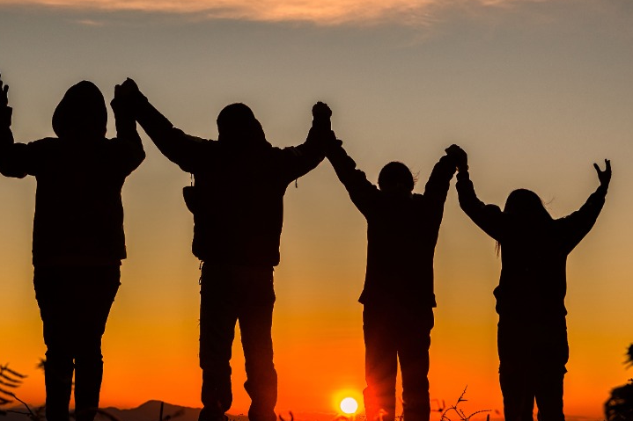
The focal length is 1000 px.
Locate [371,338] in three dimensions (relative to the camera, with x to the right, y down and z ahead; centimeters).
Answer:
(55, 130, 1014)

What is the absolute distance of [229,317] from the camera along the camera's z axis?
8934mm

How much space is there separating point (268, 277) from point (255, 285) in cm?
20

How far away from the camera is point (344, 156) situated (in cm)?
1044

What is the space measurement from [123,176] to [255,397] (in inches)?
91.4

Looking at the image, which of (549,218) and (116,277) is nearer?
(116,277)

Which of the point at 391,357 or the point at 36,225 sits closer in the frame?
the point at 36,225

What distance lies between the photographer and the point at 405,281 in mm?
10010

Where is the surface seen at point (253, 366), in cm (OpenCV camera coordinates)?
(-56, 141, 903)

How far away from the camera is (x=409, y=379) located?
10.0 metres

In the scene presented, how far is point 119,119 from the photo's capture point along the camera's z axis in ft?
29.9

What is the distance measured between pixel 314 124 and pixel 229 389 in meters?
2.86

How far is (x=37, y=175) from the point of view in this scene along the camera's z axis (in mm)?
8373

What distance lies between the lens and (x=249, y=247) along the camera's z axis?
356 inches

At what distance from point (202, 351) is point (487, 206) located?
144 inches

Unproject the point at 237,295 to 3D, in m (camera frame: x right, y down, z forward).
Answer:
(-0.71, 0.76, 8.96)

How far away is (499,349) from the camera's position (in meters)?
10.5

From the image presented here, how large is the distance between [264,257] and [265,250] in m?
0.07

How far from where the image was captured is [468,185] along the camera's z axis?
36.2 feet

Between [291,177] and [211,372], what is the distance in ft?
6.48

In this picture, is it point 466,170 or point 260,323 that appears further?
point 466,170
